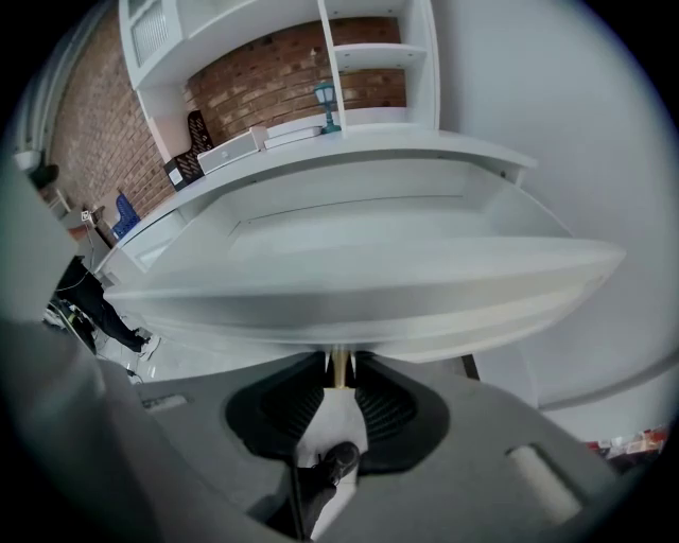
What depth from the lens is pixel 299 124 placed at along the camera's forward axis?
512 millimetres

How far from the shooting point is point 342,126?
1.245 ft

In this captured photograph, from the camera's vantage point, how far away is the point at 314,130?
1.211 feet

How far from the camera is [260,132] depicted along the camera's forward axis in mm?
413

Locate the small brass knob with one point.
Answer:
[341,367]

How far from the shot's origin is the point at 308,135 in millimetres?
370

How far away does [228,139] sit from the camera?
0.57 meters
